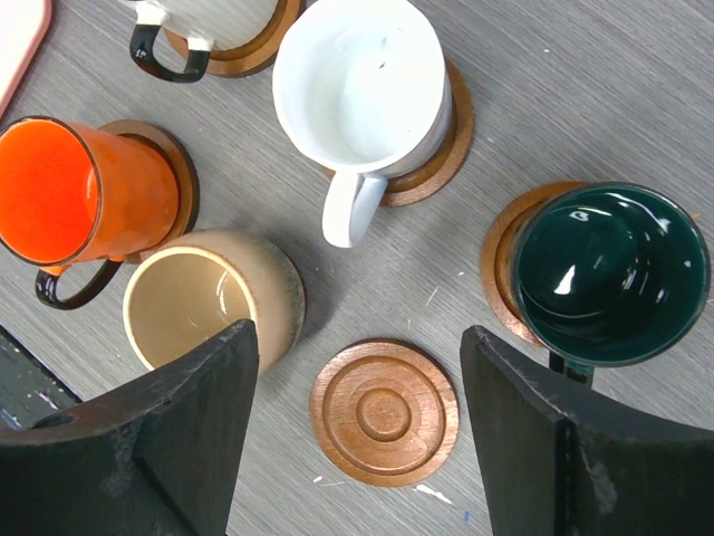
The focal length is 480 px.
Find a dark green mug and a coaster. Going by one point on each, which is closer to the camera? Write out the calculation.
Dark green mug: pixel (611, 251), depth ≈ 29.9 cm
Coaster: pixel (382, 402), depth ≈ 35.1 cm
Compare the depths: 29.9 < 35.1
Closer to the camera: dark green mug
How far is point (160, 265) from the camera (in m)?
0.280
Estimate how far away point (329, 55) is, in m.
0.251
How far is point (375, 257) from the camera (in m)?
0.345
